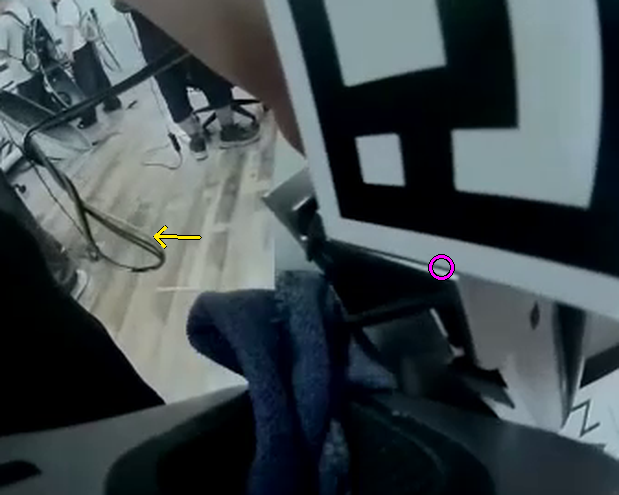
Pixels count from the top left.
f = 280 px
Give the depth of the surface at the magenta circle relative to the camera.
5.6 cm.
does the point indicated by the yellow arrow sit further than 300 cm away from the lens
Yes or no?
No.
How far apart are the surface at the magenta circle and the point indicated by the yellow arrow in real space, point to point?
151.9 cm.
